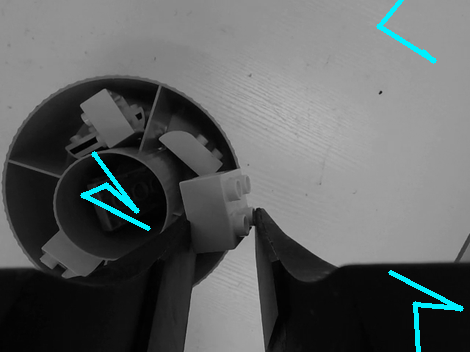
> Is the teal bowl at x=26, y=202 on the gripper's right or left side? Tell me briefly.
Compared with the jaws, the teal bowl at x=26, y=202 is off to the left.
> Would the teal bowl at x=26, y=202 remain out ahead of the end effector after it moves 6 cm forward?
Nope.
